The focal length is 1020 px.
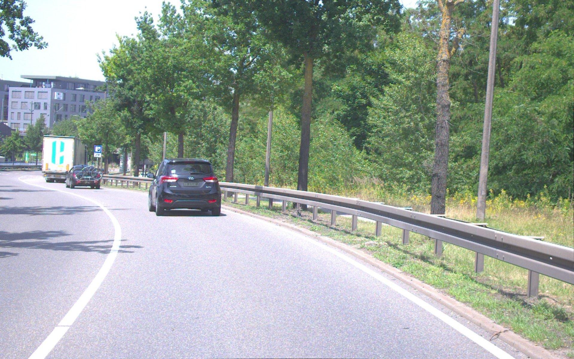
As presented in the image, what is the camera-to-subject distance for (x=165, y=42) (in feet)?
172

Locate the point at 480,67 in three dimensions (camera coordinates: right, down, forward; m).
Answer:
(9.03, -4.98, 47.33)

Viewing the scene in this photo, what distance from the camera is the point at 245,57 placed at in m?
39.2

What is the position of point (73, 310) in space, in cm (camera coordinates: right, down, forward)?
(-217, 137, 1049)

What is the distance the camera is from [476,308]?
10365 mm

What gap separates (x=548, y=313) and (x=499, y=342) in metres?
1.19

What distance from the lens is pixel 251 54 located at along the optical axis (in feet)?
126

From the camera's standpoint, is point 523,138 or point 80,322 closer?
point 80,322

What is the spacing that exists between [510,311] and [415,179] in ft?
110

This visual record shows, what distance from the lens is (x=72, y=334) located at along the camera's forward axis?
29.8 ft

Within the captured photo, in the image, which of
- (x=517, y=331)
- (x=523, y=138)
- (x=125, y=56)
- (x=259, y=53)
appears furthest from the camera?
(x=125, y=56)

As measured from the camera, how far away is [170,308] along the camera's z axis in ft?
35.1

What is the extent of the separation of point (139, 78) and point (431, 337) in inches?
1806

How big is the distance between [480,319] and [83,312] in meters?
3.96

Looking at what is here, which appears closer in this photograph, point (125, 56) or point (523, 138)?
point (523, 138)

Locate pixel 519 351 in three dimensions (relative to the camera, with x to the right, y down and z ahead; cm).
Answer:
(191, 143, 836)

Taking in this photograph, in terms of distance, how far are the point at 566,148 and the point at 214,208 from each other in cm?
1285

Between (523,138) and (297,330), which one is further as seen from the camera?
(523,138)

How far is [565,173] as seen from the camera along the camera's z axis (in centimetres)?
3510

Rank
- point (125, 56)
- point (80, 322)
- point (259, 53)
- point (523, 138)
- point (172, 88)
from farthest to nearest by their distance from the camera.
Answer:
point (125, 56) > point (172, 88) > point (259, 53) > point (523, 138) > point (80, 322)

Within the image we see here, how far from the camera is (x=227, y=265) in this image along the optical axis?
1488 cm

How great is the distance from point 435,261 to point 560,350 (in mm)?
6688

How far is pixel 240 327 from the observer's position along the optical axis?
9656 millimetres
